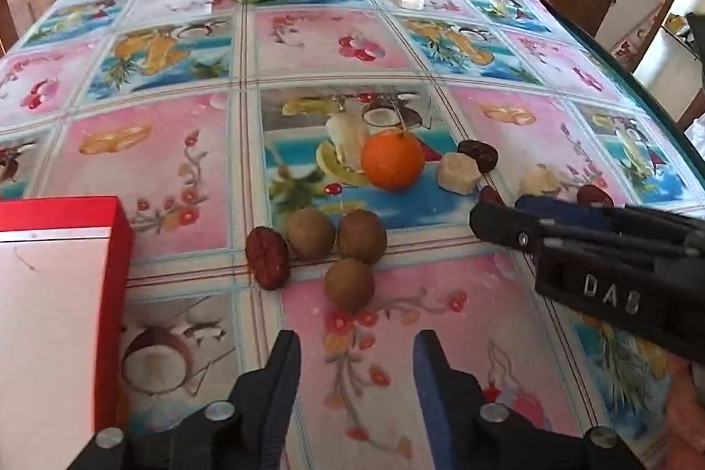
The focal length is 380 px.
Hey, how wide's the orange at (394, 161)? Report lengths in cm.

3.3 centimeters

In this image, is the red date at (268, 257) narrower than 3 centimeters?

yes

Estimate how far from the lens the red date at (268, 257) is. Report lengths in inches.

6.1 inches

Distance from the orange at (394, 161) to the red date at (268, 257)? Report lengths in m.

0.078 meters

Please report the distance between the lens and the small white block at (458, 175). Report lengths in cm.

20.1 centimeters

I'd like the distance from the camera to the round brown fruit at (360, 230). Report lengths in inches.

6.4 inches

